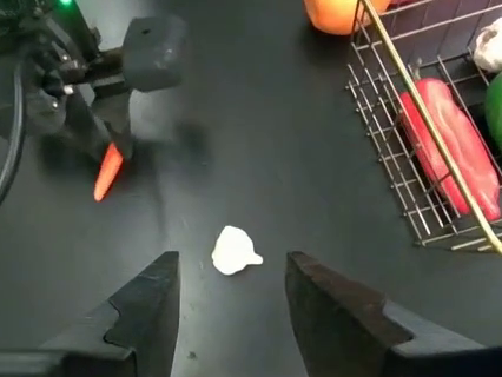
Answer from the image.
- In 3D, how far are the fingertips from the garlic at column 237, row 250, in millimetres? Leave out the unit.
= 179
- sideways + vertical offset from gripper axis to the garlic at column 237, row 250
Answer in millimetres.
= 13 to the right; 75 down
